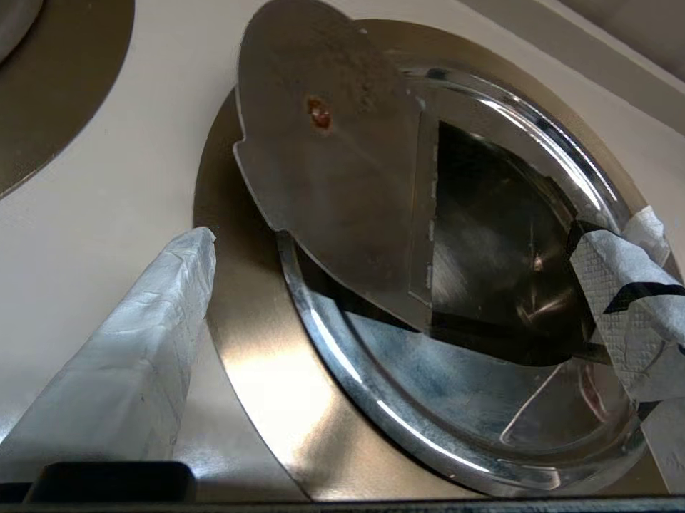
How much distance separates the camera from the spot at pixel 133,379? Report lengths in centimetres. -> That's 7.3 centimetres.
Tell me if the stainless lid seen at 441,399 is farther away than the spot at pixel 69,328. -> yes
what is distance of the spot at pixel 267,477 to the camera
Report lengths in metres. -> 0.152 metres.
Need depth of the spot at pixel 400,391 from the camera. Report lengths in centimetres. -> About 17.6 centimetres.
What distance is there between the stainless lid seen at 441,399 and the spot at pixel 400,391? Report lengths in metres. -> Just about 0.020 metres.
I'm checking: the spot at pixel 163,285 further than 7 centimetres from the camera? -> yes
